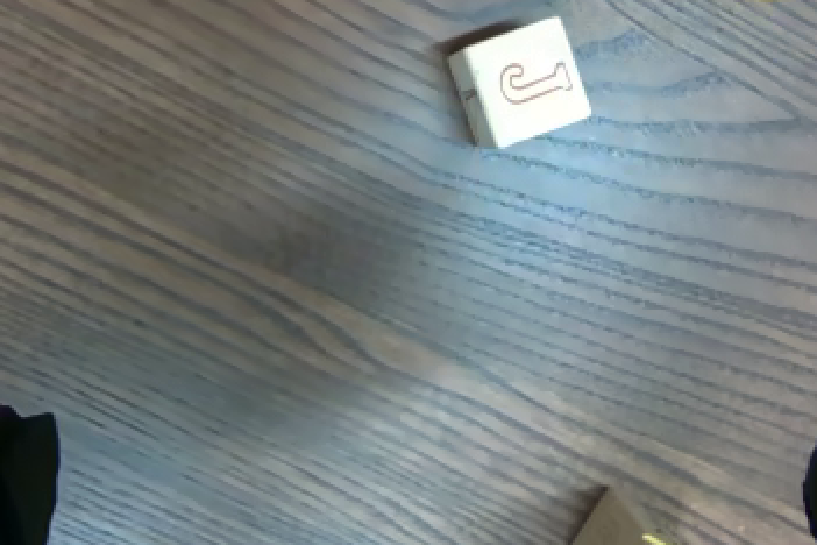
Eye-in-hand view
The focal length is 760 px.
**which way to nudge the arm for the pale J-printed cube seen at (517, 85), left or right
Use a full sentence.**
The side of the gripper that the pale J-printed cube seen at (517, 85) is on is the right.

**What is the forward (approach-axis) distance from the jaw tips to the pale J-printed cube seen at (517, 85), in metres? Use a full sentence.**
Projected onto the approach axis, the distance from the fingertips to the pale J-printed cube seen at (517, 85) comes to 0.133 m.

